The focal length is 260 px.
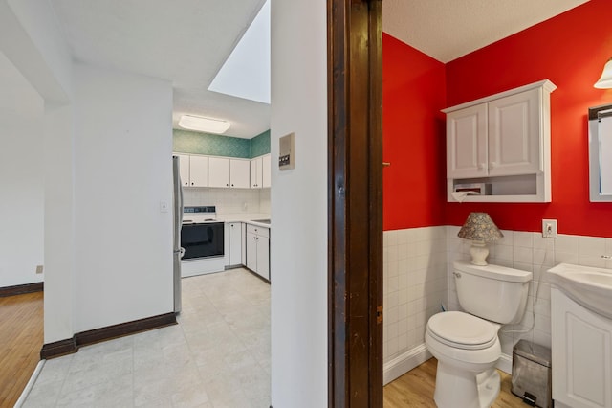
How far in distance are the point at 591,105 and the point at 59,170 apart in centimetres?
389

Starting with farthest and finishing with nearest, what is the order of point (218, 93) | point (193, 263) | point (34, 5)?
point (193, 263) → point (218, 93) → point (34, 5)

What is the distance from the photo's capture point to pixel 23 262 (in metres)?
3.57

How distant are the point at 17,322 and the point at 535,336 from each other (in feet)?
15.5

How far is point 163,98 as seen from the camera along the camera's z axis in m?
2.66

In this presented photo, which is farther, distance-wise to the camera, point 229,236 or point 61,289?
point 229,236

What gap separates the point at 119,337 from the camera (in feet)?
7.86

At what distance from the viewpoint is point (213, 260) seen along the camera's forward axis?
434 cm

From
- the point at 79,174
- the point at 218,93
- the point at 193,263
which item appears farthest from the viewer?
the point at 193,263

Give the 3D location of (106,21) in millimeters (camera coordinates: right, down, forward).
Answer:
(-1408, -1286, 1817)

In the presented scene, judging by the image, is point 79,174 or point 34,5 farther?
point 79,174

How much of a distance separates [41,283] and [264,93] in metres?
4.11

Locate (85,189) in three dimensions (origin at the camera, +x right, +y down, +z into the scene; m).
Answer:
(-1.98, -0.13, 2.31)

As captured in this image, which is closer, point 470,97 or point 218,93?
point 470,97

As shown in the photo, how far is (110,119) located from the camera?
2412 millimetres

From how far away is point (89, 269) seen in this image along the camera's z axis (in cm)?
233

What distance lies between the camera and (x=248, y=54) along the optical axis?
262 cm

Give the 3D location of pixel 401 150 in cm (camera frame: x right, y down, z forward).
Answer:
(74, -41, 201)

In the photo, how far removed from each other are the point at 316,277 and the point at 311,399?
0.53 meters

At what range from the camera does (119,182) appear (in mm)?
2457

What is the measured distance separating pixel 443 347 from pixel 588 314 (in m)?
0.76

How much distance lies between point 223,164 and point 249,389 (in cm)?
374

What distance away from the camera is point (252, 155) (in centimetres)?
520
